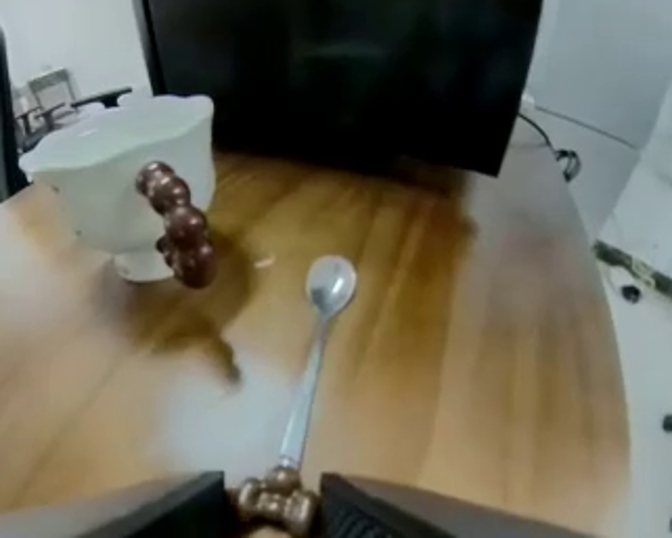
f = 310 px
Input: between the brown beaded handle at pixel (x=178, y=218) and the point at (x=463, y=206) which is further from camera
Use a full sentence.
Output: From the camera's viewpoint, the farther of the brown beaded handle at pixel (x=178, y=218) and the point at (x=463, y=206) is the point at (x=463, y=206).
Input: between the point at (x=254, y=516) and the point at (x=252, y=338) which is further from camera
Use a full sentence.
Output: From the camera's viewpoint, the farther of the point at (x=254, y=516) and the point at (x=252, y=338) is the point at (x=252, y=338).
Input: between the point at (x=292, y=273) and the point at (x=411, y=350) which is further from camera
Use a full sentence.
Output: From the camera's viewpoint, the farther of the point at (x=292, y=273) and the point at (x=411, y=350) is the point at (x=292, y=273).
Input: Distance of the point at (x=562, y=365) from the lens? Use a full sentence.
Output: The camera depth at the point at (x=562, y=365) is 15.3 cm.
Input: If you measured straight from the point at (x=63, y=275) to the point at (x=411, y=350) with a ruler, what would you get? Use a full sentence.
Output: Between the point at (x=63, y=275) and the point at (x=411, y=350), the distance is 23.0 cm.
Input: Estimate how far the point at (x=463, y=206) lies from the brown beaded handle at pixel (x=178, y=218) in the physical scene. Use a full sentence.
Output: The brown beaded handle at pixel (x=178, y=218) and the point at (x=463, y=206) sit about 23.5 cm from each other.
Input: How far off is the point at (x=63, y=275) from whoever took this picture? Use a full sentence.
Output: The camera is separated from the point at (x=63, y=275) by 17.1 cm.
